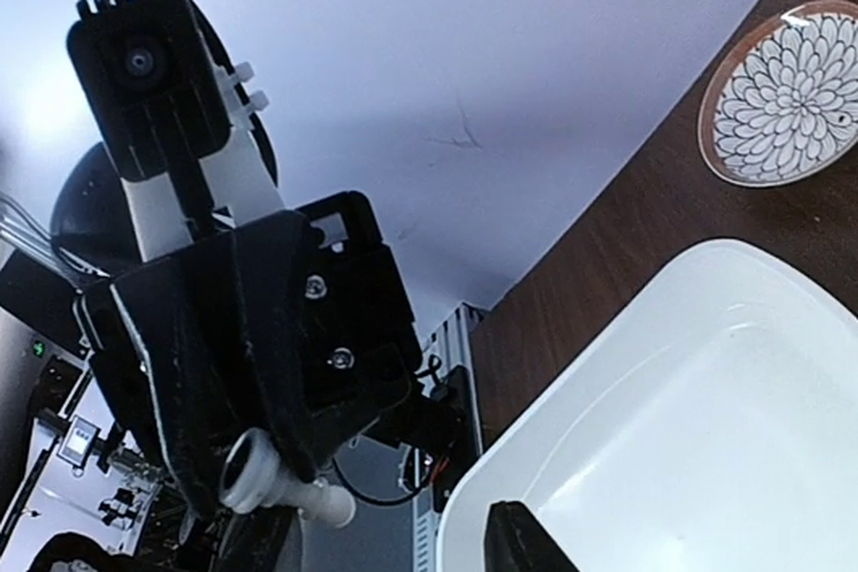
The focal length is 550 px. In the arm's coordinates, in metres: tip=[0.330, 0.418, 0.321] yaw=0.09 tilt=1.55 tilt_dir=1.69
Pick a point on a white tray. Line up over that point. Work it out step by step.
White tray: at (705, 461)
Where the gripper would land: (393, 532)
Error right in the picture: about -0.032 m (measured parallel to the ground, though from here the point appears right of the landing spot)
Error up in the picture: about 0.166 m
Picture right, in the arm's axes = (cos(yaw), sin(yaw)) = (cos(0.09), sin(0.09)) = (0.996, 0.090)
Picture up, in the arm's axes = (-sin(yaw), cos(yaw)) = (-0.090, 0.996)
Move = error right * picture right + error up * picture up = -0.032 * (0.996, 0.090) + 0.166 * (-0.090, 0.996) = (-0.047, 0.162) m
Goal = tip + move = (0.330, 0.418) + (-0.047, 0.162) = (0.283, 0.580) m
Length of the move = sqrt((-0.047)^2 + 0.162^2) = 0.169 m
Lined up before the move (within 0.02 m)? 0.169 >= 0.02, so no
